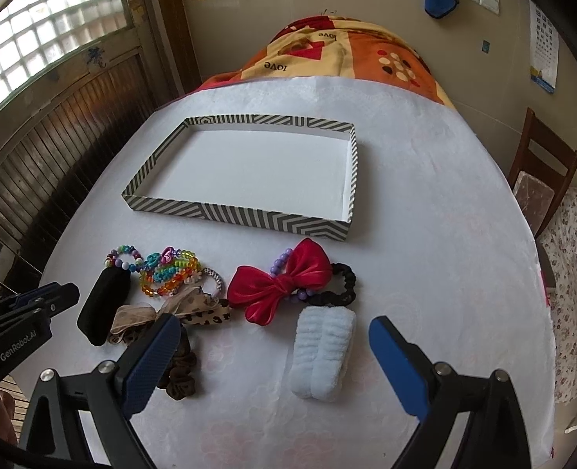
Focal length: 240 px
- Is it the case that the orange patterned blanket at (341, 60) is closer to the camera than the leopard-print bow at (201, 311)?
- no
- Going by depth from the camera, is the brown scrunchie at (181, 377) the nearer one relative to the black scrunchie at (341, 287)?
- yes
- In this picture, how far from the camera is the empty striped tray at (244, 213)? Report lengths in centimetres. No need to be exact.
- approx. 27 cm
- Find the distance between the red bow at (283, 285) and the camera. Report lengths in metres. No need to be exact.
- approx. 0.22 m
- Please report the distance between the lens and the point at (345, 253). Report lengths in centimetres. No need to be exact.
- approx. 27 cm
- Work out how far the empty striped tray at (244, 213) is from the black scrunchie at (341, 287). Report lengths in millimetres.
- approx. 137 mm
